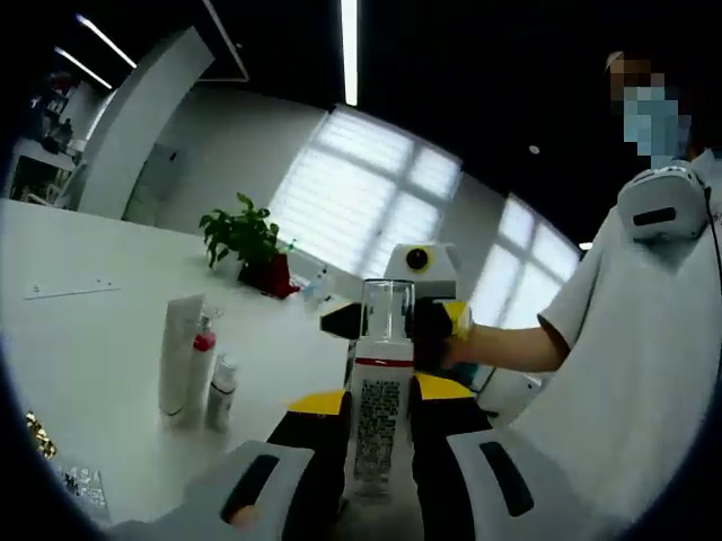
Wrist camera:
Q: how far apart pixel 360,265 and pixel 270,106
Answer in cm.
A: Close to 237.0 cm.
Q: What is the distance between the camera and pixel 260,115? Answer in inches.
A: Its depth is about 92.5 in.
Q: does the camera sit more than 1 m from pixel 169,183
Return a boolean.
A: True
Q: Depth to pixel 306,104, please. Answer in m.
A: Looks like 2.401 m.
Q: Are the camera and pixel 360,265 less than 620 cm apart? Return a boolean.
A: True
